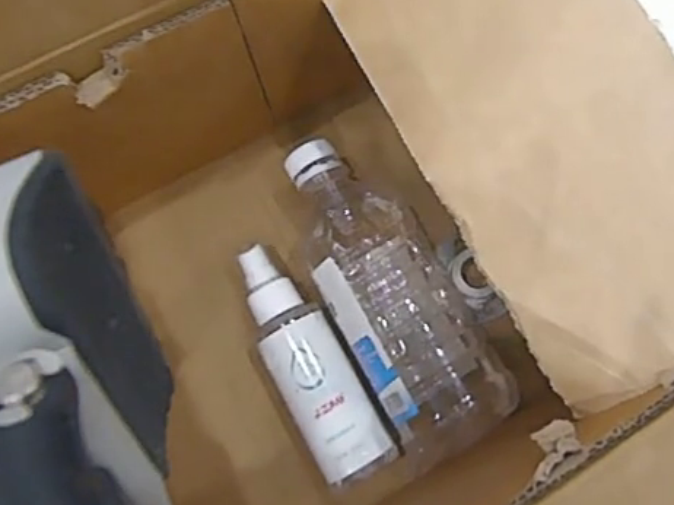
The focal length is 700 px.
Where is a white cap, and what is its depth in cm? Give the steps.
Position in the image: (266, 280)
Endpoints: (248, 250), (280, 312)
Apparent size = sqrt((280 - 248)**2 + (312 - 250)**2) = 70 px
Actual size ~ 4.0 cm
Distance = focal length * actual size / apparent size = 700 * 4.0 / 70 = 40.0 cm
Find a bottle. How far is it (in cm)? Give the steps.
Position in the image: (337, 419)
Endpoints: (245, 252), (366, 472)
Apparent size = sqrt((366 - 245)**2 + (472 - 252)**2) = 251 px
Actual size ~ 13.2 cm
Distance = focal length * actual size / apparent size = 700 * 13.2 / 251 = 36.8 cm
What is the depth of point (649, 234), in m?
0.287
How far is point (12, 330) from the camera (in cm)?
8.3
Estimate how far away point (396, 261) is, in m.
0.367
